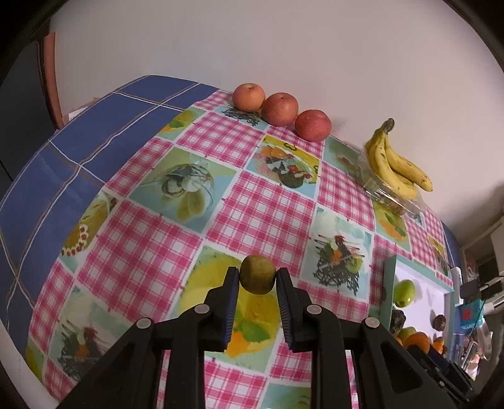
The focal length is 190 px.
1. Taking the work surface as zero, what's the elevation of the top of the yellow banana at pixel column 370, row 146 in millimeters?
approximately 139mm
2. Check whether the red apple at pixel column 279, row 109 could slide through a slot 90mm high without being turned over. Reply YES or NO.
YES
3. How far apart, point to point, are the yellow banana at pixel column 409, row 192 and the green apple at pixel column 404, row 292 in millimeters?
approximately 214mm
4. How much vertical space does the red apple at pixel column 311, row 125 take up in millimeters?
approximately 59mm
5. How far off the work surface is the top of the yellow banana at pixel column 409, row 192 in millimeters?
approximately 92mm
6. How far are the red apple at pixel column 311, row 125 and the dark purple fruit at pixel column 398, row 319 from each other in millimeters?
approximately 373mm
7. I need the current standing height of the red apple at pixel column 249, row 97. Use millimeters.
approximately 55mm
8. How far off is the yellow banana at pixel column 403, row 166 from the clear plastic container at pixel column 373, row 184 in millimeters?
approximately 92mm
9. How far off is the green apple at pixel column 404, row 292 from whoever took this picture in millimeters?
approximately 213mm
